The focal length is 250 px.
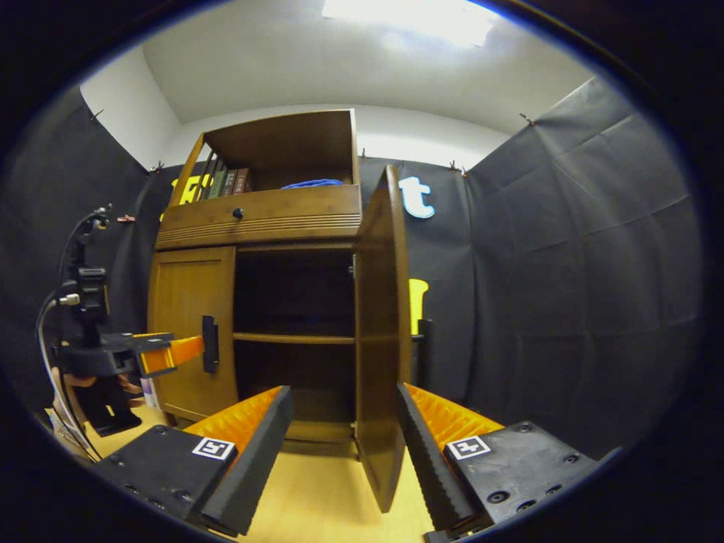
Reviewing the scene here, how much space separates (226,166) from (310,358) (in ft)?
3.16

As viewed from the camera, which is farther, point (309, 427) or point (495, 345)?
point (495, 345)

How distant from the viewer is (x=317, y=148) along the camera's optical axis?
82.9cm

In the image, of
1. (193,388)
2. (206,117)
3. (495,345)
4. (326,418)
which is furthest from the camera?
(206,117)

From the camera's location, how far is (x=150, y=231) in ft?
2.79

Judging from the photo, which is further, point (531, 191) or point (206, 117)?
point (206, 117)

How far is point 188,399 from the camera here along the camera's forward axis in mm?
393

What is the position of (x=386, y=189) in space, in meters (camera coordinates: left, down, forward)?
(-0.025, -0.092, 0.227)

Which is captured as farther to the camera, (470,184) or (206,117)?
(206,117)

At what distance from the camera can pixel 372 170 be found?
3.908ft

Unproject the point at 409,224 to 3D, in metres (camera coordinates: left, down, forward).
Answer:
(-0.228, -0.252, 1.106)

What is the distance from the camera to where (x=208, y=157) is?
2.334 ft

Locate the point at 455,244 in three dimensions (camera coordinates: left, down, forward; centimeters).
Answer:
(-44.9, -14.6, 109.8)

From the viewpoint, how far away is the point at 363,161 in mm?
1206

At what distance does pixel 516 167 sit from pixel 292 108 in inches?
70.49

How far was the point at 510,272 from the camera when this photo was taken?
874mm

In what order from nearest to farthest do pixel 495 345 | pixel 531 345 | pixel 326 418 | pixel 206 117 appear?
pixel 326 418 → pixel 531 345 → pixel 495 345 → pixel 206 117

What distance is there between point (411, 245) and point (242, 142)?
2.878 feet

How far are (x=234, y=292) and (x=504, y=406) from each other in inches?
42.80

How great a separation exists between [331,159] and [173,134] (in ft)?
5.89

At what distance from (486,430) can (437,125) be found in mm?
2253

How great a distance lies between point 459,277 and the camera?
1060 millimetres

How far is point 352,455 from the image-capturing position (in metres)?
0.40
